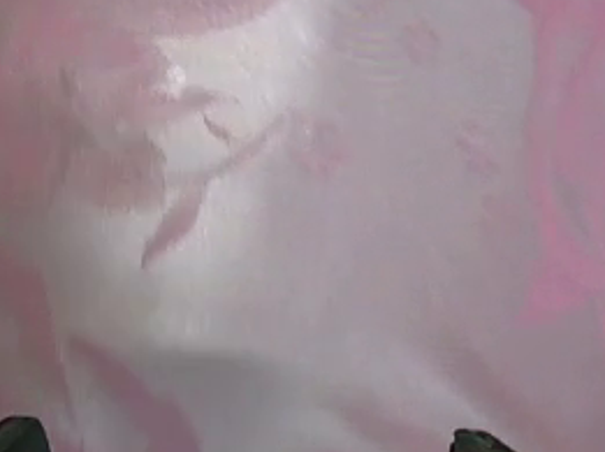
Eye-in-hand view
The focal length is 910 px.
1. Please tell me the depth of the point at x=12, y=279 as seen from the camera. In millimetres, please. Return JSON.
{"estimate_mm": 272}
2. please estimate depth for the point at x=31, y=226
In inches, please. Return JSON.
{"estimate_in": 11.0}
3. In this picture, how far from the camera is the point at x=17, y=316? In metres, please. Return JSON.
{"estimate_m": 0.270}
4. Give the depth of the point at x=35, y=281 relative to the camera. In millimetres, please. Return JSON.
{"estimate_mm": 276}
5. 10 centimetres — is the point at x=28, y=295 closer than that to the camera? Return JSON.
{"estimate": false}
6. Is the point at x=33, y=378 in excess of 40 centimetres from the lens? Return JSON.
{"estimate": false}
